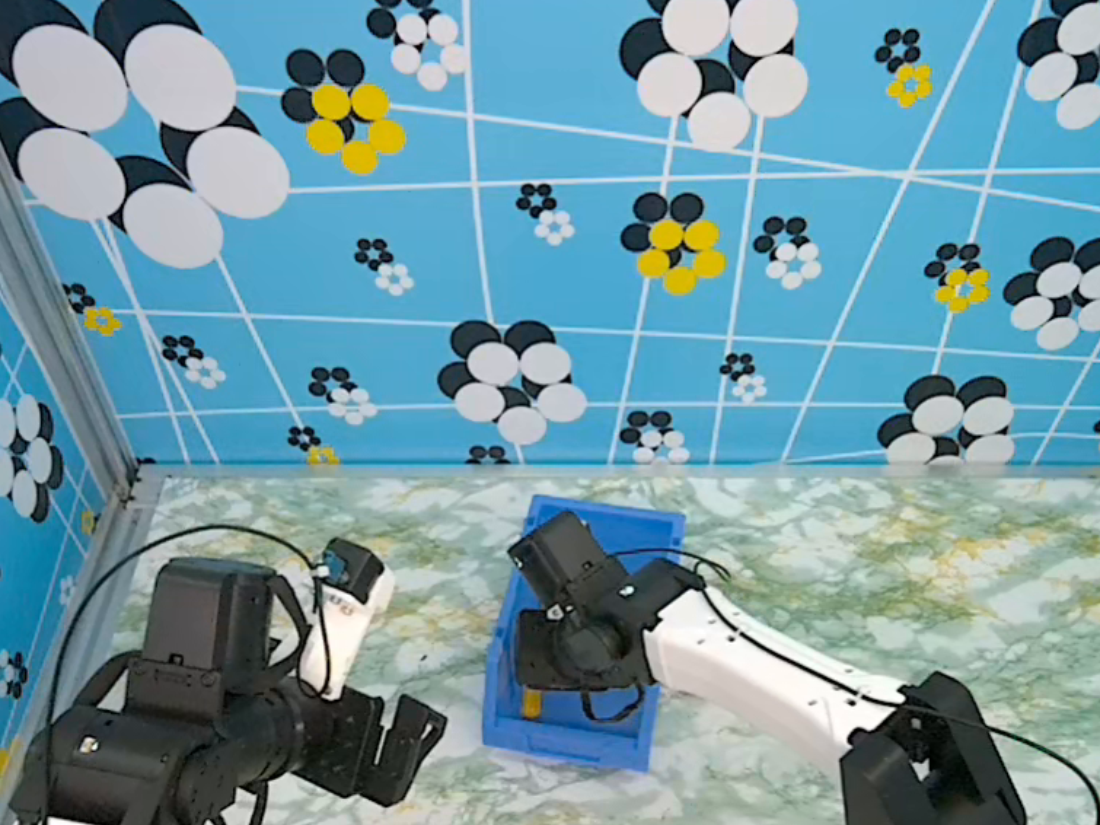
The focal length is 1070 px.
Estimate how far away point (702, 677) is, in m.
0.709
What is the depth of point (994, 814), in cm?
62.6
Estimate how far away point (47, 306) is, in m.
1.064
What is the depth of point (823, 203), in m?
1.013
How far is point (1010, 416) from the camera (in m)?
1.206
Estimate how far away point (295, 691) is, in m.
0.633
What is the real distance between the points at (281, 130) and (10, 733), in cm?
63.3
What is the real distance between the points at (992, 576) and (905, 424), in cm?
20.3
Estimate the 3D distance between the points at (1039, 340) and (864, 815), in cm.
72.5
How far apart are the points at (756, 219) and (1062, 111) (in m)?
0.277
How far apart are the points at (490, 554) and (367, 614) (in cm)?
49.4
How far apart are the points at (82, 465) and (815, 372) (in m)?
0.823
